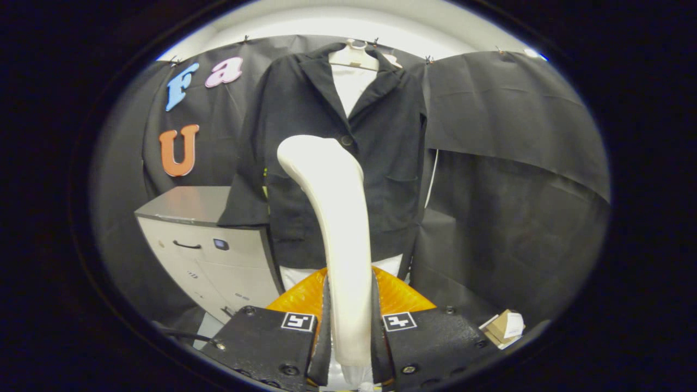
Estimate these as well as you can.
[request] Taking depth into account, what's the distance between the grey cabinet at column 209, row 245 and the point at column 299, row 274?
[reply] Approx. 253 mm
[request] Which is farther out, the point at column 262, row 274 or the grey cabinet at column 209, row 245?
[reply] The point at column 262, row 274
[request] Looking at this photo, what's the depth of the point at column 266, row 278?
[reply] Approx. 390 mm
[request] How far is the point at column 287, row 82 from me, looking through this camera?
[reply] Approx. 277 mm
[request] As seen in the photo, which lies farther from the camera: the point at column 355, row 291 or the point at column 370, row 116?
[reply] The point at column 370, row 116
[request] Distance from camera to the point at column 299, row 274: does it exceed 600 mm?
[reply] No
[request] What is the distance between the camera and the point at column 387, row 224?
[reply] Approx. 399 mm
